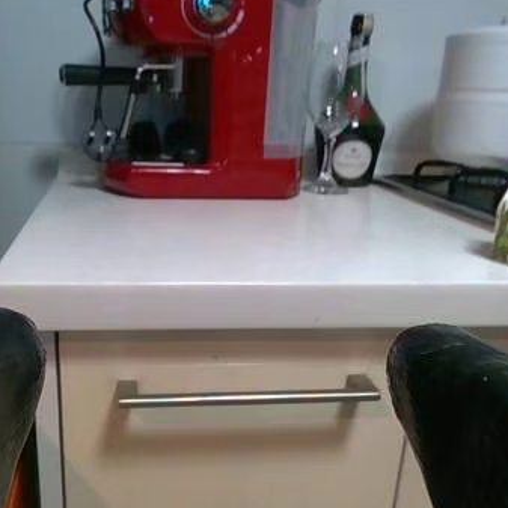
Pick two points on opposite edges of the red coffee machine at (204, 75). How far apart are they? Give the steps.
True size ≈ 28.0 cm
Opposite edges: (100, 64), (304, 86)
Apparent size = √((304 - 100)² + (86 - 64)²) = 205 px
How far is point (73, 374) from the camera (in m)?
0.45
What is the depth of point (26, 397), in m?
0.09
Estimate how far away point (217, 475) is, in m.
0.50
